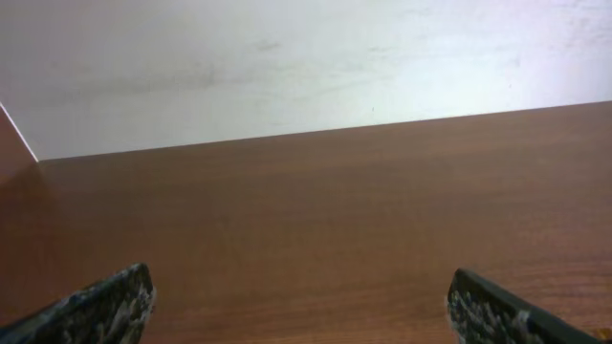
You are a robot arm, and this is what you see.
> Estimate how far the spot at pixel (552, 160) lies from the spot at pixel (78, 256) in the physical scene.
65.2 centimeters
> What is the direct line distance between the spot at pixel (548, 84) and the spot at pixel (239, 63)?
58.8 centimeters
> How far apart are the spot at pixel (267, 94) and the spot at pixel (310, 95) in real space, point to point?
8.1 centimeters
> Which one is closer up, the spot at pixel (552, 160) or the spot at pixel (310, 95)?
the spot at pixel (552, 160)
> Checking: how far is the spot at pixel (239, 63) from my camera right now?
55.6 centimeters
